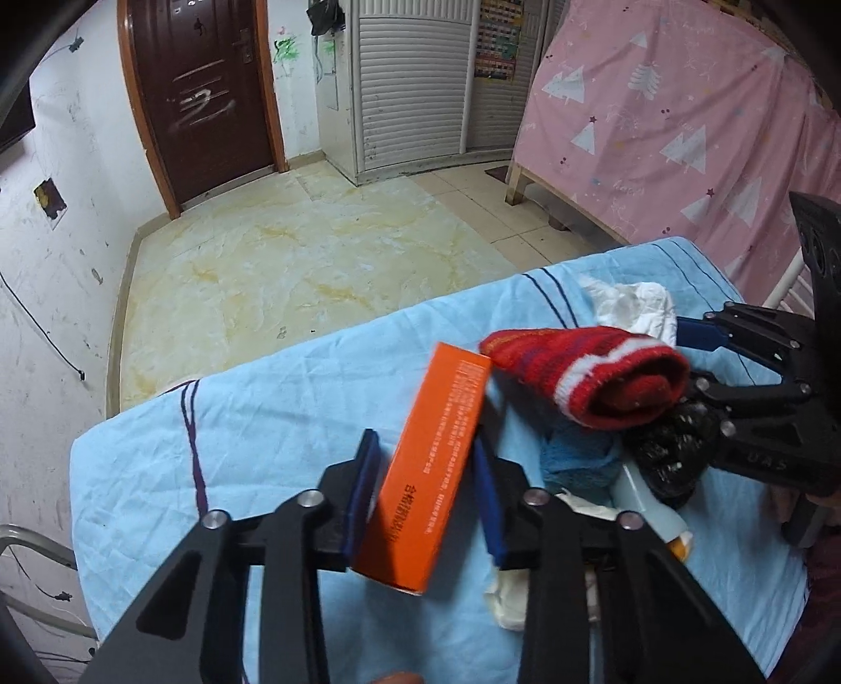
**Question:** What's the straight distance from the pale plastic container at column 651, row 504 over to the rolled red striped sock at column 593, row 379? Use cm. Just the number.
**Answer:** 6.7

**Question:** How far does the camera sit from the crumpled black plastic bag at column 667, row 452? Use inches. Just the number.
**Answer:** 3.9

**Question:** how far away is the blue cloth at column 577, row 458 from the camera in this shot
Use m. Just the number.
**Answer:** 0.106

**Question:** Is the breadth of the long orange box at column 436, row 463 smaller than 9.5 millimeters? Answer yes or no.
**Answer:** No.

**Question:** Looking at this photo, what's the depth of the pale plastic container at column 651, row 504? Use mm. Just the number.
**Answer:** 96

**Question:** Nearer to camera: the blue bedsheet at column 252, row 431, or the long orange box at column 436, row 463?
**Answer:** long orange box

